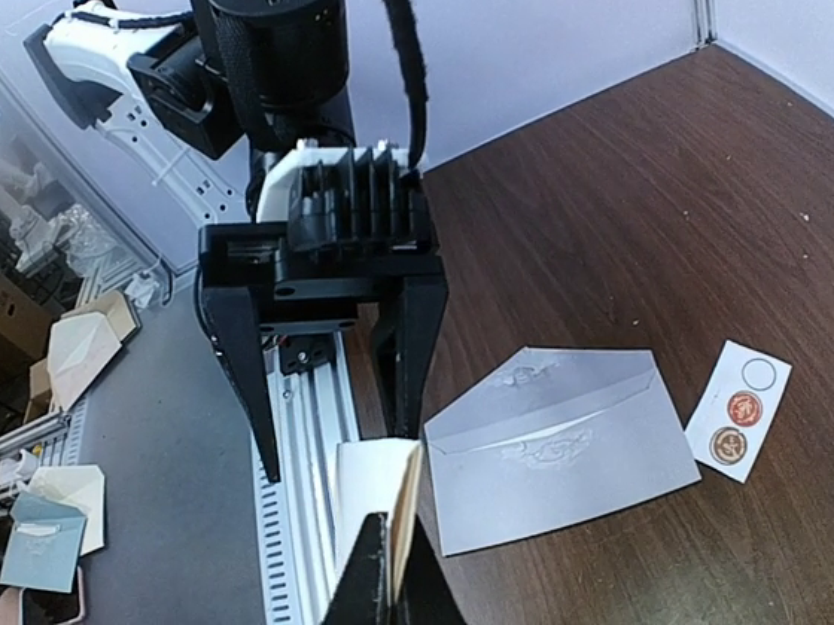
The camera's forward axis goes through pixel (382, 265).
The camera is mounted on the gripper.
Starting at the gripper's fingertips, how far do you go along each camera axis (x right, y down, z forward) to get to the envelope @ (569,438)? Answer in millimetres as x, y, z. 156, 92, 297
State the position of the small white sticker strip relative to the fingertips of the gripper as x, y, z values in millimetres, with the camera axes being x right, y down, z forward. 279, 79, 238
